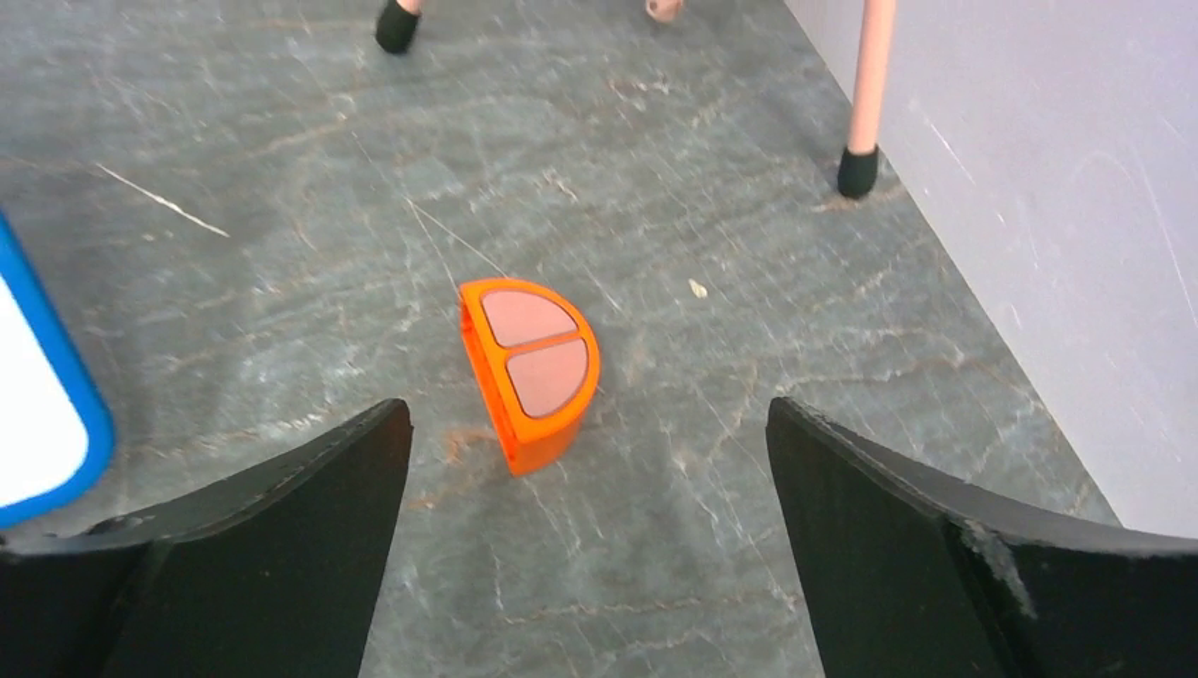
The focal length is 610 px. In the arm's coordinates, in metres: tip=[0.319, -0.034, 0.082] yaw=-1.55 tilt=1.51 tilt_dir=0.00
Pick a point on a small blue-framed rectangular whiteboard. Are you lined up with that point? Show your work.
Small blue-framed rectangular whiteboard: at (55, 423)
Spot straight below the gripper: (554, 514)
Offset right in the image ≈ -0.138 m
Offset up in the image ≈ 0.004 m
Image right, in the arm's axes = (cos(yaw), sin(yaw)) = (cos(-1.55), sin(-1.55)) = (0.021, -1.000)
Image up, in the arm's axes = (-sin(yaw), cos(yaw)) = (1.000, 0.021)
Move = offset right × image right + offset up × image up = -0.138 × (0.021, -1.000) + 0.004 × (1.000, 0.021) = (0.001, 0.138) m
Target = tip + move = (0.319, -0.034) + (0.001, 0.138) = (0.320, 0.104) m
Distance to move = √(0.001² + 0.138²) = 0.138 m
Lined up (within 0.02 m)? 0.138 ≥ 0.02, so no
